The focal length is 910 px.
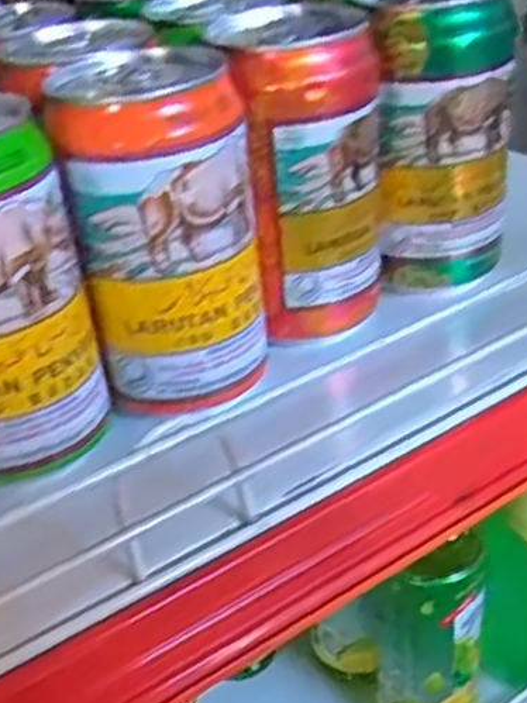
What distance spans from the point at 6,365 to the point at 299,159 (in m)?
0.12

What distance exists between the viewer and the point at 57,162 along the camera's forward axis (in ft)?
0.95

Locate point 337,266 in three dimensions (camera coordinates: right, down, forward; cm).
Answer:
(2.8, -3.2, 35.7)

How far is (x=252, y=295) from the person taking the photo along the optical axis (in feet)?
1.06

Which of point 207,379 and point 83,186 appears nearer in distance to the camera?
point 83,186

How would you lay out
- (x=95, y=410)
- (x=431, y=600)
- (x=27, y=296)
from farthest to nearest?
(x=431, y=600)
(x=95, y=410)
(x=27, y=296)

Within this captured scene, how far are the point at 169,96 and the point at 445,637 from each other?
0.29m

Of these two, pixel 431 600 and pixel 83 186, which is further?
pixel 431 600

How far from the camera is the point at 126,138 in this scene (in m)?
0.29

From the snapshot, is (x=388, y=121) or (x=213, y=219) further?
(x=388, y=121)

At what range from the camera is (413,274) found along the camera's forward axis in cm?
39.2

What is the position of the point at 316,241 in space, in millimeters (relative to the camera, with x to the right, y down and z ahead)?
(19, -40, 344)

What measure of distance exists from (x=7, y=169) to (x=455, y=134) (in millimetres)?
176

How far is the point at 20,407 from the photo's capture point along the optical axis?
0.29 m

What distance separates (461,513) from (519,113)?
137.0 centimetres

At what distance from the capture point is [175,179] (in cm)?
28.5

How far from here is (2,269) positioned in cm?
26.8

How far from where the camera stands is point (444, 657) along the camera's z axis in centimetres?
44.2

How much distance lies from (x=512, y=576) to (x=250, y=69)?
296mm

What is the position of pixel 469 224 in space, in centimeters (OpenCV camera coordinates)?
(8.4, -5.1, 38.4)

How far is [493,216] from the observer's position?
1.279 ft

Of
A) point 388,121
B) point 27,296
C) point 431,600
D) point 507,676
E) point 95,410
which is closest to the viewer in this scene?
point 27,296

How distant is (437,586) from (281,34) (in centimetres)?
24.5
